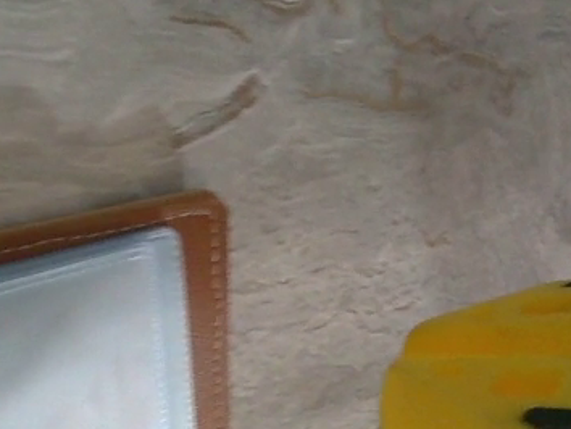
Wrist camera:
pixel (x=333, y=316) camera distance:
170 millimeters
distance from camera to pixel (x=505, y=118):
199 millimeters
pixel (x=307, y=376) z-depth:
169 millimeters
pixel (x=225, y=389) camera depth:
148 millimeters
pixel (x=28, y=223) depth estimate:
107 millimeters
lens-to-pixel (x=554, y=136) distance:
222 millimeters
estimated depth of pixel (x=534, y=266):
240 millimeters
